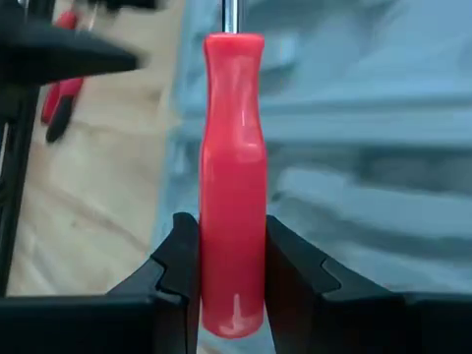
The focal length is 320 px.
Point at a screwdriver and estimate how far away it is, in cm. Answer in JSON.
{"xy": [233, 153], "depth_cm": 8.6}
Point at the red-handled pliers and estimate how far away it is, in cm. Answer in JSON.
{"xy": [62, 94], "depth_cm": 39.9}
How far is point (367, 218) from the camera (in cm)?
14.6
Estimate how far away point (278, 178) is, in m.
0.180
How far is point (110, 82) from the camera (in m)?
0.341
